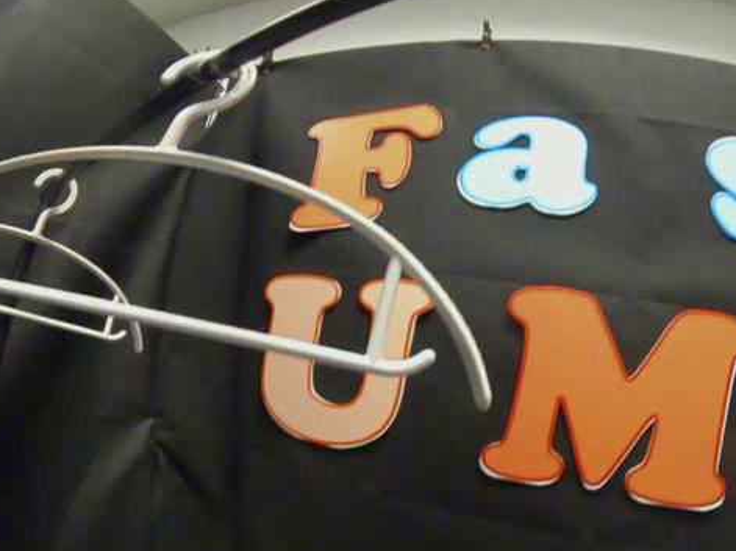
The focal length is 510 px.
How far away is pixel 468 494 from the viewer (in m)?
0.641

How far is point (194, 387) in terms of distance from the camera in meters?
0.959

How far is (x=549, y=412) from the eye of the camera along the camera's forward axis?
2.126ft

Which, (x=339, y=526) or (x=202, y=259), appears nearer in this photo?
(x=339, y=526)

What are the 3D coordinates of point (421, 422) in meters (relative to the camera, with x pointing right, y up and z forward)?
(0.081, -0.251, 0.727)

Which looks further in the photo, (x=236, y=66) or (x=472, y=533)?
(x=472, y=533)

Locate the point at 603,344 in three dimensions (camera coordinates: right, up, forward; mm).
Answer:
(342, -99, 665)

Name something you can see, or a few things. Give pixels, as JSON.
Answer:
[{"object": "hangers", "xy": [171, 267]}]

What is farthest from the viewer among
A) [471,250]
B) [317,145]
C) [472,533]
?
[317,145]

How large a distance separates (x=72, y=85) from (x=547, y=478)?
1.304 meters

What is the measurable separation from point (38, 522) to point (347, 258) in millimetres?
818

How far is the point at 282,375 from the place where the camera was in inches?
34.68

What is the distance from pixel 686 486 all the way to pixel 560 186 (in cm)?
60.6

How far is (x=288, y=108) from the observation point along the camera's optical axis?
4.308 ft

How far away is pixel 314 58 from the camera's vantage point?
4.613 ft

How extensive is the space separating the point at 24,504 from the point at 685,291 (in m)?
1.182

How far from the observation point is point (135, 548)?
2.515 feet

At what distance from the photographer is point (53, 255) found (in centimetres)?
81.9
